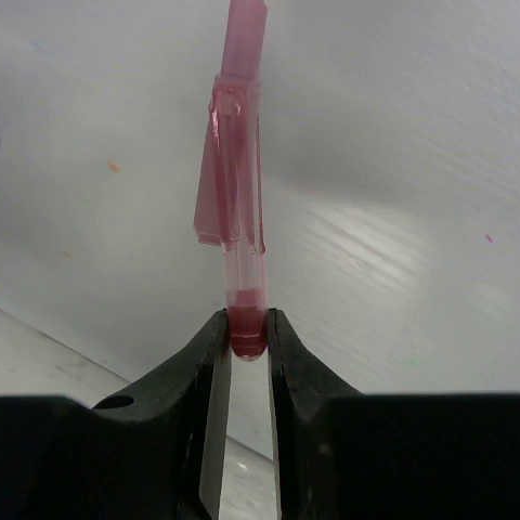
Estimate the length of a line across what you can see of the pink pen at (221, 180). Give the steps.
Physical size ~ 1.9 cm
Edges: (200, 180), (260, 180)
Apparent size = 260 - 200 = 60 px
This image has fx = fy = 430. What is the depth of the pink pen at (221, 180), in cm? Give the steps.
Distance from the camera = focal length * physical size / apparent size = 430 * 1.9 / 60 = 13.6 cm
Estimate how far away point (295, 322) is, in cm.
23.2
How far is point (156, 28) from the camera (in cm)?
18.4
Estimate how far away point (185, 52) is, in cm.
18.5
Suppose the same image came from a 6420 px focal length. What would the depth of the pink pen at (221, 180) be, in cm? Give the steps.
Distance from the camera = focal length * physical size / apparent size = 6420 * 1.9 / 60 = 203.3 cm
